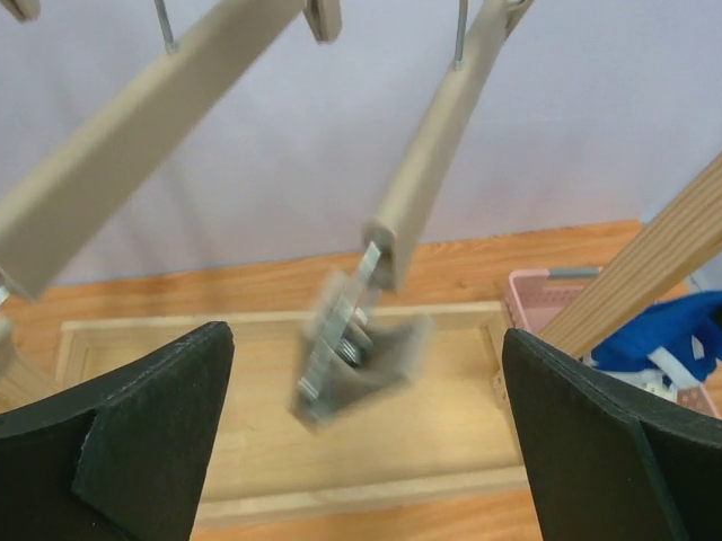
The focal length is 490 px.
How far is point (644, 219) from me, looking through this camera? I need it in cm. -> ~90.0cm
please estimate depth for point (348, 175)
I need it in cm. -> ~63.3cm
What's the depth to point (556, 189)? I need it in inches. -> ~30.2in
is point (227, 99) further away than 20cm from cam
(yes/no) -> yes
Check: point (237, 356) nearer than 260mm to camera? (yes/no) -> no
